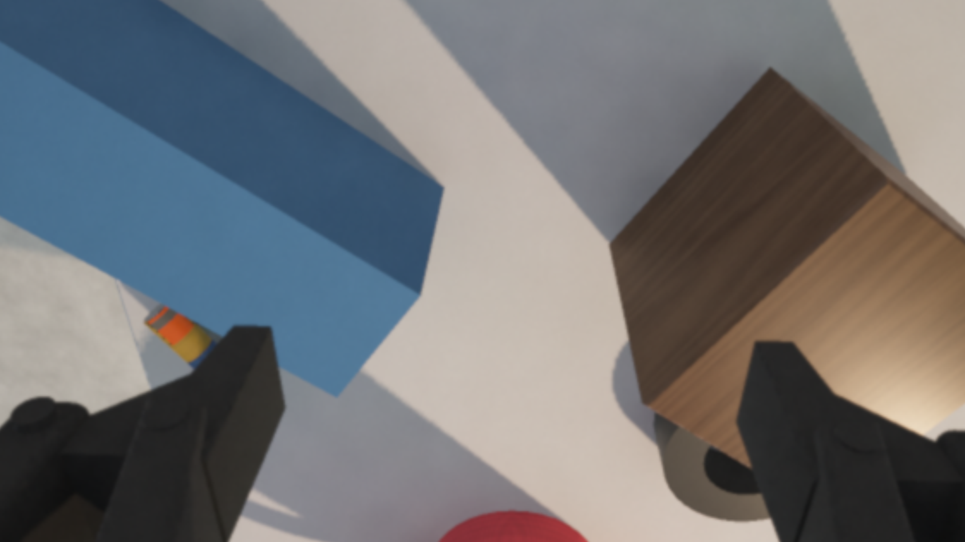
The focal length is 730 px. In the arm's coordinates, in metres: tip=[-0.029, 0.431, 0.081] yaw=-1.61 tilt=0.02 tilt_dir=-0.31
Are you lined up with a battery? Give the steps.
Battery: at (179, 335)
Going straight down, the gripper lands at: (516, 117)
Offset right in the picture ≈ -0.103 m
Offset up in the picture ≈ -0.070 m
Picture right, in the arm's axes = (cos(yaw), sin(yaw)) = (cos(-1.61), sin(-1.61)) = (-0.039, -0.999)
Picture up, in the arm's axes = (-sin(yaw), cos(yaw)) = (0.999, -0.039)
Move = offset right × picture right + offset up × picture up = -0.103 × (-0.039, -0.999) + (-0.070) × (0.999, -0.039) = (-0.066, 0.106) m
Goal = tip + move = (-0.029, 0.431) + (-0.066, 0.106) = (-0.095, 0.537) m
Distance to move = √((-0.066)² + 0.106²) = 0.125 m
Lined up (within 0.02 m)? 0.125 ≥ 0.02, so no
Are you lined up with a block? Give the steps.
Block: at (811, 277)
Going straight down, the gripper lands at: (516, 117)
Offset right in the picture ≈ 0.057 m
Offset up in the picture ≈ -0.006 m
Picture right, in the arm's axes = (cos(yaw), sin(yaw)) = (cos(-1.61), sin(-1.61)) = (-0.039, -0.999)
Picture up, in the arm's axes = (-sin(yaw), cos(yaw)) = (0.999, -0.039)
Move = offset right × picture right + offset up × picture up = 0.057 × (-0.039, -0.999) + (-0.006) × (0.999, -0.039) = (-0.008, -0.057) m
Goal = tip + move = (-0.029, 0.431) + (-0.008, -0.057) = (-0.037, 0.374) m
Distance to move = √((-0.008)² + (-0.057)²) = 0.058 m
Lined up (within 0.02 m)? 0.058 ≥ 0.02, so no
